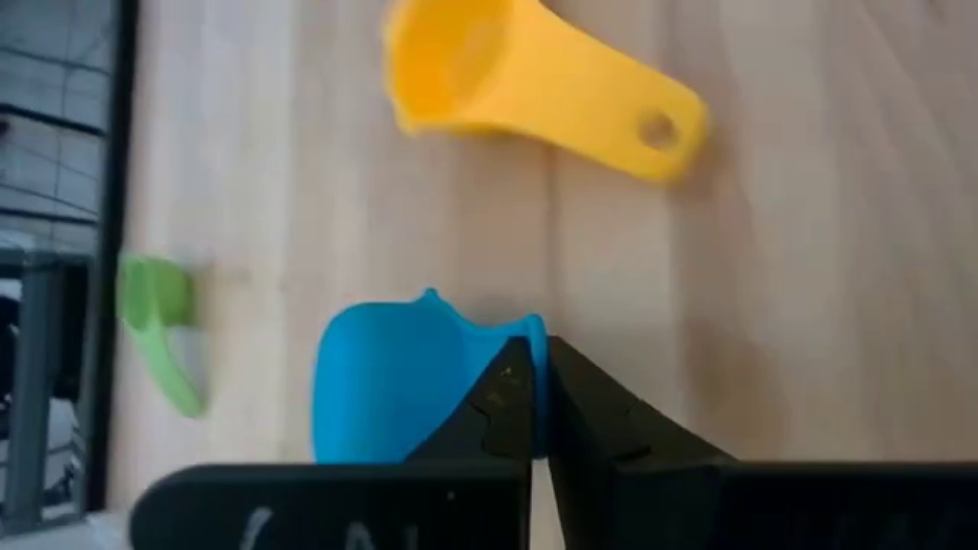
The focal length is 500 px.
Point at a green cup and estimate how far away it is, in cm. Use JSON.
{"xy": [155, 300], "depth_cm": 35.6}
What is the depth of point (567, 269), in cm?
18.9
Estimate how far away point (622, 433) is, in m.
0.064
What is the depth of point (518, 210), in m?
0.205
